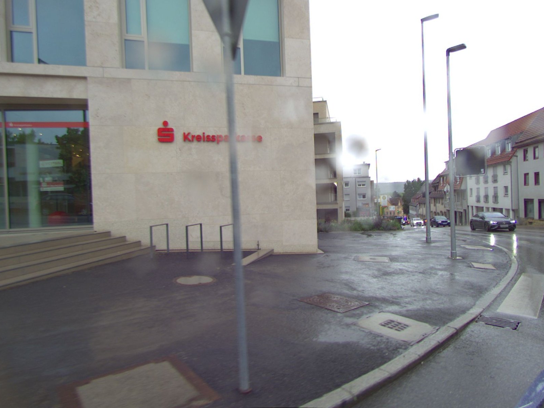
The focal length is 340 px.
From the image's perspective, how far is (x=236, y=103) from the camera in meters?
2.63

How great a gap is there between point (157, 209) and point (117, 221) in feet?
3.45

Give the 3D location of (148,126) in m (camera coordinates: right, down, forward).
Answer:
(-3.42, -2.06, 9.52)

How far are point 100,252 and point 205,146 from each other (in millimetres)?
3849

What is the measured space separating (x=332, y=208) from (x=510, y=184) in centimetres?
2289

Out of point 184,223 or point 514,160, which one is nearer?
point 184,223

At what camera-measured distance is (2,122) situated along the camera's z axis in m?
9.58

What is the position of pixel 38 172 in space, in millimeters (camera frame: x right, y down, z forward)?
(-26312, -3403, 39130)

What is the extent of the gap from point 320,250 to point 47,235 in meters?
7.40

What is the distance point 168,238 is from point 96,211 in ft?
6.82

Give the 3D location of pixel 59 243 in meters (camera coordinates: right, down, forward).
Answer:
(-4.73, 0.85, 7.74)

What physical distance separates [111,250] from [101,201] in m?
1.67

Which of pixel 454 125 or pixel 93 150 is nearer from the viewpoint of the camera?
pixel 93 150

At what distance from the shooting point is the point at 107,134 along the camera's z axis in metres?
9.31

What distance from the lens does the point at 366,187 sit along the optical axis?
7579cm

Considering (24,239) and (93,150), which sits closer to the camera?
(24,239)

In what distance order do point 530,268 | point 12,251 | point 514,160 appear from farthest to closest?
point 514,160
point 530,268
point 12,251

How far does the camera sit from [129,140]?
368 inches

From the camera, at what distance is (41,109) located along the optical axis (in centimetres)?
1031

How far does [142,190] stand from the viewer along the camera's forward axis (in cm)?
953

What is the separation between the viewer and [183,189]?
9723 millimetres

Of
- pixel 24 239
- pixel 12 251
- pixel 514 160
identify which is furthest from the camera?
pixel 514 160

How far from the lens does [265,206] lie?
10.2m
